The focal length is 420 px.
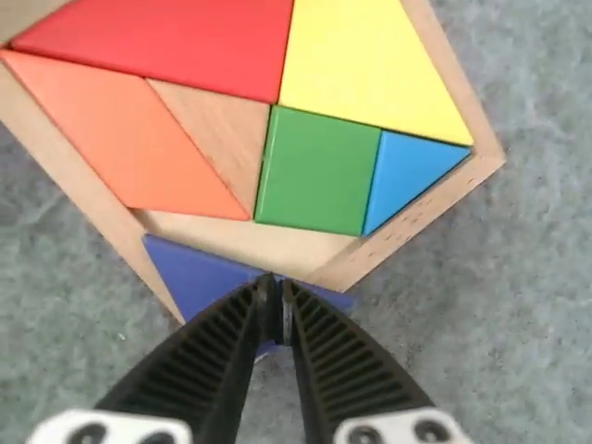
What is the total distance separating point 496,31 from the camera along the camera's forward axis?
0.147 metres

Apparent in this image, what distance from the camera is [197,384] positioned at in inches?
3.39

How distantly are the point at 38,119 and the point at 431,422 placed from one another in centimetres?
11.4

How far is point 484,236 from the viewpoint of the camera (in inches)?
6.20

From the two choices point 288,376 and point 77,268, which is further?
point 288,376

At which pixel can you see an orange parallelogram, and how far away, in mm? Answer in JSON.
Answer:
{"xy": [121, 129], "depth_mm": 114}

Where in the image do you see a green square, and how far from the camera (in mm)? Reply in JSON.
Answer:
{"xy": [314, 170], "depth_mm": 128}

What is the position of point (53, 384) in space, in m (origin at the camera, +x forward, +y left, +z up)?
(0.124, 0.070, -0.049)

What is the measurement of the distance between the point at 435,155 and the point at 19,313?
134 mm

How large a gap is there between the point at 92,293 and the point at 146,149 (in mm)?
46

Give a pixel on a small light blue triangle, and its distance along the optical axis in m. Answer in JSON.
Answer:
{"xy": [408, 176], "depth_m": 0.137}

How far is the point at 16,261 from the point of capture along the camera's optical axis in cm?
11.7

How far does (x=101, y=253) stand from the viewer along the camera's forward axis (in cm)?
12.3

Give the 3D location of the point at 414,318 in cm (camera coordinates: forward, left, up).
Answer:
(15.6, -4.5, -3.8)

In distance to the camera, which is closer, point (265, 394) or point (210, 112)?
point (210, 112)

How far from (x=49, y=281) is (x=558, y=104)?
183mm

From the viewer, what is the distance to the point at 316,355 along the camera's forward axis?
0.094m

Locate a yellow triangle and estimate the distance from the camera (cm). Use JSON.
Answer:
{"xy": [361, 74], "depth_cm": 13.0}

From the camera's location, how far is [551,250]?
166 millimetres

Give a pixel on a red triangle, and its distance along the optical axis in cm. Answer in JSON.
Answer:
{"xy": [177, 42], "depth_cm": 11.5}

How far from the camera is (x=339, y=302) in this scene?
0.136 meters

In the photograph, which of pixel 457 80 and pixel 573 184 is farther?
pixel 573 184
